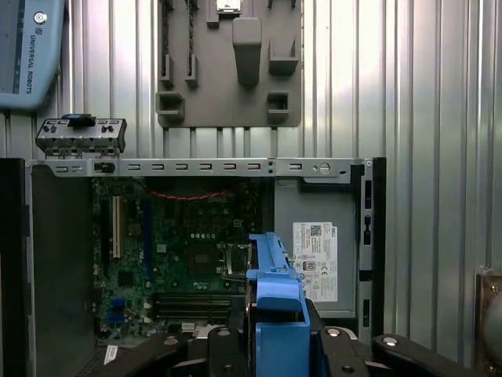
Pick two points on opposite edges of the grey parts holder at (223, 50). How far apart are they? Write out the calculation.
Real size ≈ 19.1 cm
Edges: (158, 64), (299, 64)
Apparent size = 299 − 158 = 141 px
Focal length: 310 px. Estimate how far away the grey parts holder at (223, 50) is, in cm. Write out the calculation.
Distance = focal length × real size ÷ apparent size = 310 × 19.1 ÷ 141 = 42.0 cm
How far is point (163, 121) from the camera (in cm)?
44.7
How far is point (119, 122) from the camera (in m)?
0.331
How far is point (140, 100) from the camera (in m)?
0.456
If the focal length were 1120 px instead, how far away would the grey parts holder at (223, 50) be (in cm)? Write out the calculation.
Distance = focal length × real size ÷ apparent size = 1120 × 19.1 ÷ 141 = 151.7 cm
